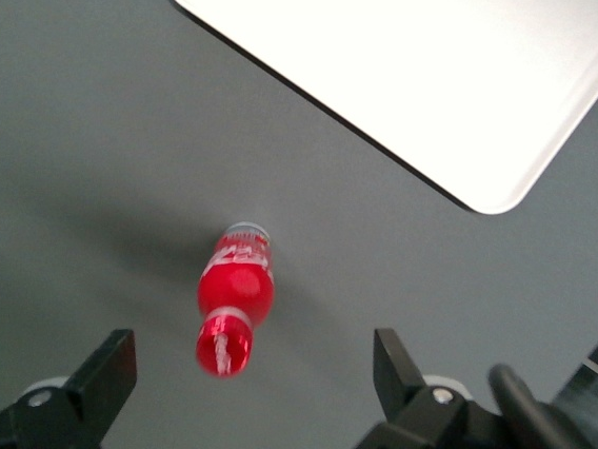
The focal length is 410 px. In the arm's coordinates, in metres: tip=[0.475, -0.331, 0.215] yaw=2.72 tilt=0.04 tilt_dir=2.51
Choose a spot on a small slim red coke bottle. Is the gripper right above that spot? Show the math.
Small slim red coke bottle: at (236, 279)
Going straight down, the gripper lands at: (254, 257)
Offset right in the picture ≈ -0.010 m
Offset up in the picture ≈ -0.007 m
Picture right, in the arm's axes = (cos(yaw), sin(yaw)) = (cos(2.72), sin(2.72)) = (-0.912, 0.409)
Picture up, in the arm's axes = (-sin(yaw), cos(yaw)) = (-0.409, -0.912)
Move = offset right × picture right + offset up × picture up = -0.010 × (-0.912, 0.409) + (-0.007) × (-0.409, -0.912) = (0.012, 0.002) m
Goal = tip + move = (0.475, -0.331) + (0.012, 0.002) = (0.487, -0.329) m
Distance to move = √(0.012² + 0.002²) = 0.012 m
Lined up (within 0.02 m)? 0.012 < 0.02, so yes
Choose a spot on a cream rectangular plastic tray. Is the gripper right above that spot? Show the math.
Cream rectangular plastic tray: at (461, 53)
Going straight down, the gripper lands at: (254, 257)
Offset right in the picture ≈ 0.177 m
Offset up in the picture ≈ 0.145 m
Picture right, in the arm's axes = (cos(yaw), sin(yaw)) = (cos(2.72), sin(2.72)) = (-0.912, 0.409)
Picture up, in the arm's axes = (-sin(yaw), cos(yaw)) = (-0.409, -0.912)
Move = offset right × picture right + offset up × picture up = 0.177 × (-0.912, 0.409) + 0.145 × (-0.409, -0.912) = (-0.221, -0.060) m
Goal = tip + move = (0.475, -0.331) + (-0.221, -0.060) = (0.254, -0.391) m
Distance to move = √((-0.221)² + (-0.060)²) = 0.229 m
Lined up (within 0.02 m)? 0.229 ≥ 0.02, so no
